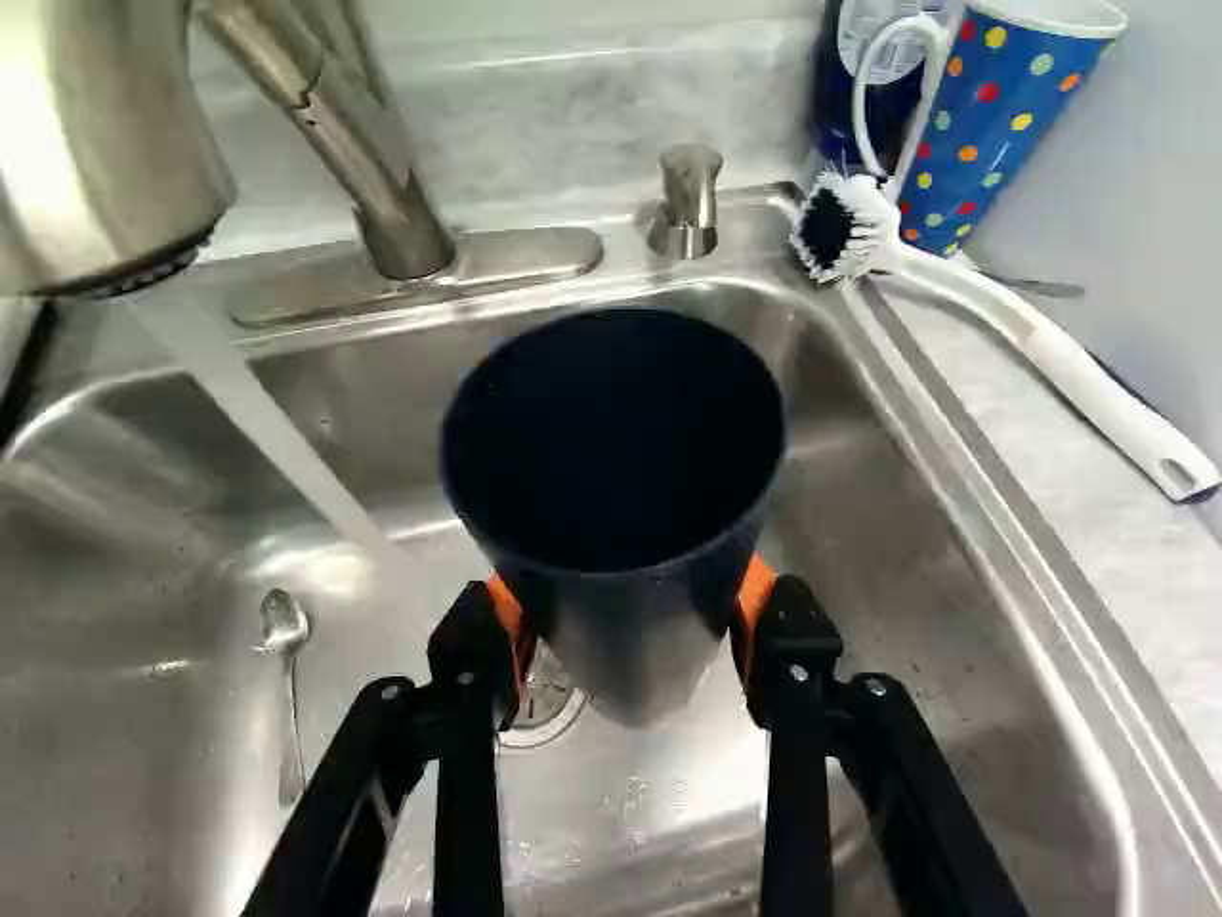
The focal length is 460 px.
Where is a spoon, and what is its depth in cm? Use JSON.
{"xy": [287, 621], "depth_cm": 39.4}
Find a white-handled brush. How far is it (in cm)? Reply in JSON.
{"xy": [846, 230], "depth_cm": 29.1}
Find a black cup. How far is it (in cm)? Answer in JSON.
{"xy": [613, 444], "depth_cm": 16.6}
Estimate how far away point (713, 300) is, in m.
0.338
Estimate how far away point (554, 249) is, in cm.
33.6
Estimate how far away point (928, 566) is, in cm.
26.1
